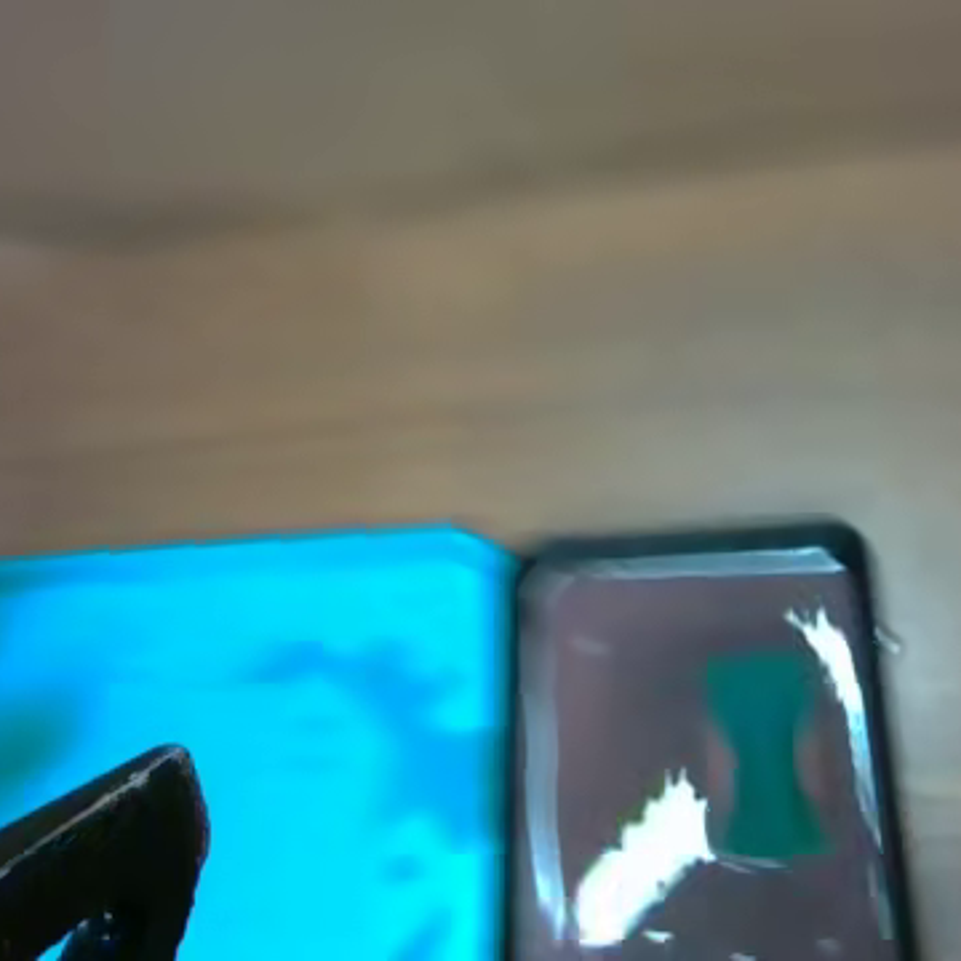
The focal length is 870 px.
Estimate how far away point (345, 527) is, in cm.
53.3
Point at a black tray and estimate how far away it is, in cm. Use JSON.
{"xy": [567, 748], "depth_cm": 45.2}
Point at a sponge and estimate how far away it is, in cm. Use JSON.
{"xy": [762, 727], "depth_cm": 43.8}
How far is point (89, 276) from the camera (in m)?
0.662
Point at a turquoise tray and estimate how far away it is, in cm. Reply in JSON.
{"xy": [169, 698], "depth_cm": 51.0}
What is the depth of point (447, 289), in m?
0.587
